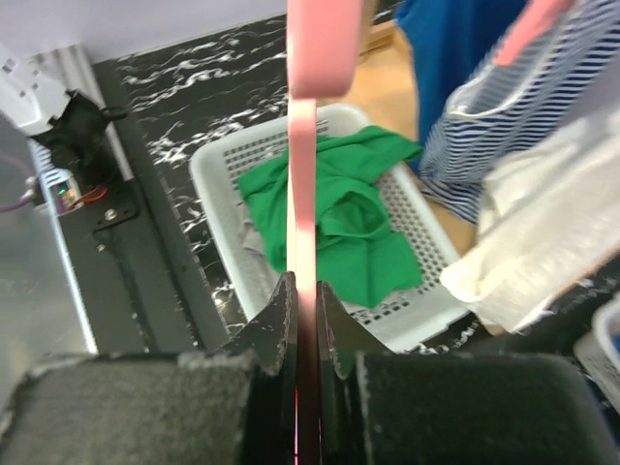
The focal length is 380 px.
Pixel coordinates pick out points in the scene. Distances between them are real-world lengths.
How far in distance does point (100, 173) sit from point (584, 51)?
61.6 centimetres

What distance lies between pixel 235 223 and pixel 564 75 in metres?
0.424

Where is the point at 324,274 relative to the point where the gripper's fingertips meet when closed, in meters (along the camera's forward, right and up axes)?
(0.336, 0.015, -0.029)

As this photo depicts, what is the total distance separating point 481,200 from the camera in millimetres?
575

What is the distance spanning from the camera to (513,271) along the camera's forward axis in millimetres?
354

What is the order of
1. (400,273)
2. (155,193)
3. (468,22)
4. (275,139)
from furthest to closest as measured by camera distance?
(155,193) > (275,139) > (400,273) > (468,22)

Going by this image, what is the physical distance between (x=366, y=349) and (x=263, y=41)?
2.641 feet

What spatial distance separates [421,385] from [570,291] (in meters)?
0.670

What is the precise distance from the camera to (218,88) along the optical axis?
70.0cm

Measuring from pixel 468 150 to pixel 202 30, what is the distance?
0.630 meters

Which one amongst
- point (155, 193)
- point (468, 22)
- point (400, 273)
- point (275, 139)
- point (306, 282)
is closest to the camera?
point (306, 282)

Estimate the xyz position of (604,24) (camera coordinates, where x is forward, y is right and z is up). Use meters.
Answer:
(0.321, 0.248, 0.181)

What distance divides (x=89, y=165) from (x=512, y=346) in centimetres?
65.3

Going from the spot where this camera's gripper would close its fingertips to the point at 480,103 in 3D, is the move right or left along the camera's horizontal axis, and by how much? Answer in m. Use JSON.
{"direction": "right", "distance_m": 0.142}

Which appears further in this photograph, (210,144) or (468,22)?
(210,144)

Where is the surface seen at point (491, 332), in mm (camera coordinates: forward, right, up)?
(540, 255, -138)

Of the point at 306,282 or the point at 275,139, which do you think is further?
the point at 275,139

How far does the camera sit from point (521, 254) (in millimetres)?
341

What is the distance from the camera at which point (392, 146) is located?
518mm

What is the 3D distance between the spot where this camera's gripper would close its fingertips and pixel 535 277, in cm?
28.8

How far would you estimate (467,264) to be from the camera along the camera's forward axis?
384 millimetres

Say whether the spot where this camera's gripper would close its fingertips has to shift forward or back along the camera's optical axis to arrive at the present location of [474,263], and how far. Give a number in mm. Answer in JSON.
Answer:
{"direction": "forward", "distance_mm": 228}

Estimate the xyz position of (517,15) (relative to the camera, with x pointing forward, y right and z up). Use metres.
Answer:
(0.420, 0.228, 0.247)

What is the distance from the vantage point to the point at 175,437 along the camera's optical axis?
0.101ft

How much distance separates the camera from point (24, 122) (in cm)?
44.4

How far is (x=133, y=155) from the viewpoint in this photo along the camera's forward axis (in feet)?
2.071

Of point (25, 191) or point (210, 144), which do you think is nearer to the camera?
point (210, 144)
